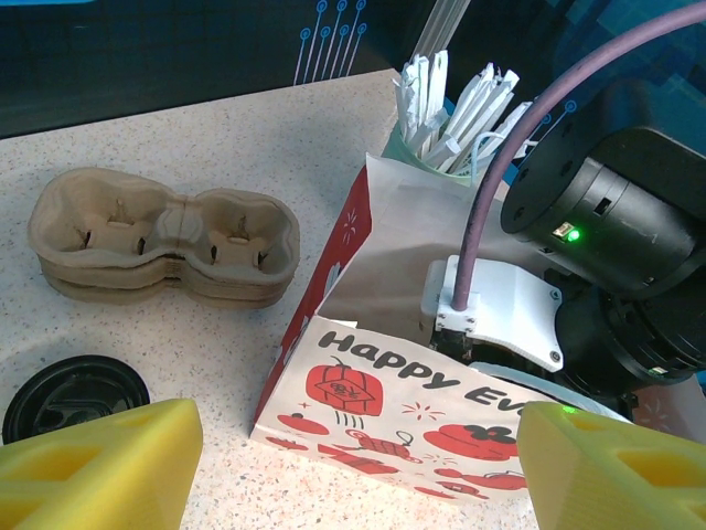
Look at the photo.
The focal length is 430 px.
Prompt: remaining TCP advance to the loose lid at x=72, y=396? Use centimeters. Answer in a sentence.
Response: Moving straight along its axis, the tool tip reaches the level of the loose lid at x=72, y=396 after 17.0 cm.

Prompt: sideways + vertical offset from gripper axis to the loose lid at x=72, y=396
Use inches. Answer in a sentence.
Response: Aligning the claw with the loose lid at x=72, y=396 in the end effector's frame takes 8.6 in left and 6.4 in down.

